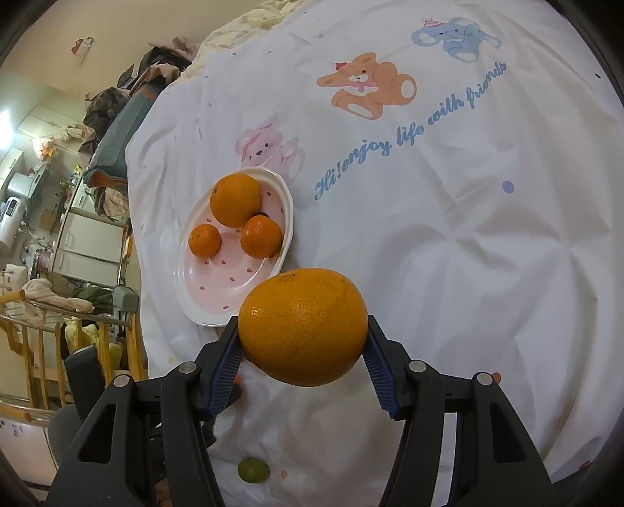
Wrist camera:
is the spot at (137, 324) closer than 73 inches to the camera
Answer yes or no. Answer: Yes
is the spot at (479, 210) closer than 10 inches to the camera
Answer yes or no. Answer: Yes
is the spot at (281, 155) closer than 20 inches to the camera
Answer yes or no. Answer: Yes
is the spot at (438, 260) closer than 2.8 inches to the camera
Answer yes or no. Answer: No
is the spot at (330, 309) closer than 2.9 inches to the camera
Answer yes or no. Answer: No
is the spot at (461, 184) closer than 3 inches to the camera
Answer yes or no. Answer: No
